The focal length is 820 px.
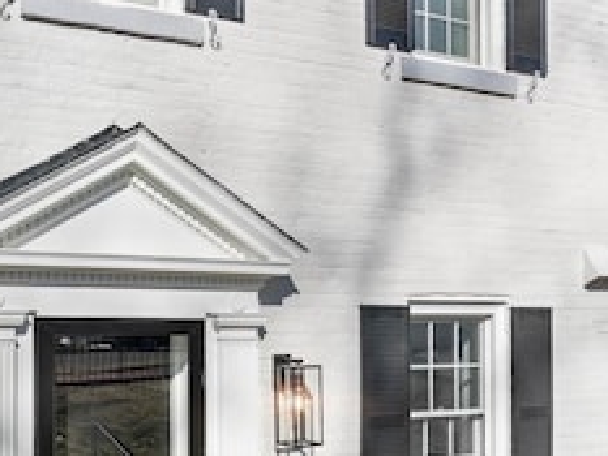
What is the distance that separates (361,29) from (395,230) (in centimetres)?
144

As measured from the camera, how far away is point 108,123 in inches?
198

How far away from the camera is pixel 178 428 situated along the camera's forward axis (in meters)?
4.94

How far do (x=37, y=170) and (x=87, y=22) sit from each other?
0.99 meters

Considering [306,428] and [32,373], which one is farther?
[306,428]

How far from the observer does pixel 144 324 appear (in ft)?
15.9

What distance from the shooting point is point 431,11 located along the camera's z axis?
7008mm

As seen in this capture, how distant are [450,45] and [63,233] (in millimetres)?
3796

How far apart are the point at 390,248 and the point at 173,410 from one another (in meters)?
2.09

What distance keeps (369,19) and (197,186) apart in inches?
83.0

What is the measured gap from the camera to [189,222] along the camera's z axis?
16.4ft

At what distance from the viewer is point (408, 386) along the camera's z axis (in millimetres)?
6130

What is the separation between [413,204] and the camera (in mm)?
6400

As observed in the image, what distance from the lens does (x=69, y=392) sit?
14.9 feet

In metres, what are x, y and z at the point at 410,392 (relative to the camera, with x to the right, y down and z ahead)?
(0.76, 1.23, 6.26)

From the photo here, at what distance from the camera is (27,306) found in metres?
4.35

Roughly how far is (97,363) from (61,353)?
0.25 meters

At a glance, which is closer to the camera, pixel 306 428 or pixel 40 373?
pixel 40 373

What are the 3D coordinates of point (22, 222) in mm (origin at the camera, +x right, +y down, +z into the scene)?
(-1541, -44, 4329)

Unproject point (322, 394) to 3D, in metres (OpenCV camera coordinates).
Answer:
(0.11, 1.15, 5.67)
